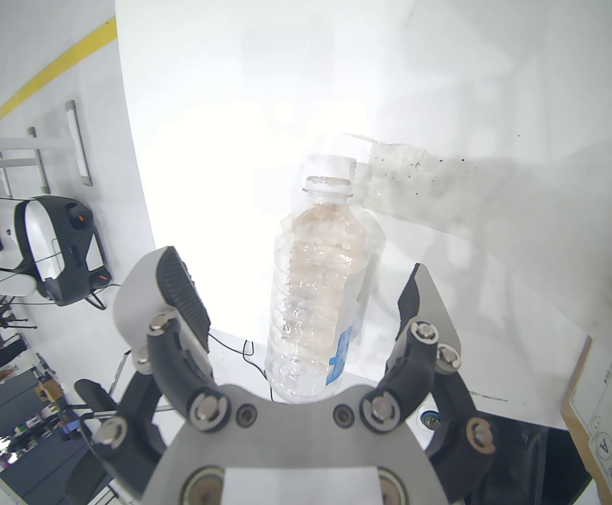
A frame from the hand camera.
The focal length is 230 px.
Looking at the spot at (168, 114) and the spot at (235, 347), what sits nearer the lens is the spot at (168, 114).
Looking at the spot at (535, 87) and the spot at (189, 186), what sits nearer the lens is the spot at (535, 87).
Looking at the spot at (480, 107) and the spot at (143, 224), what sits nearer the lens is the spot at (480, 107).
The distance between the lens and the spot at (117, 214) is 1.307m.
As the crow flies, the spot at (535, 87) to the spot at (189, 186) is 0.270m.
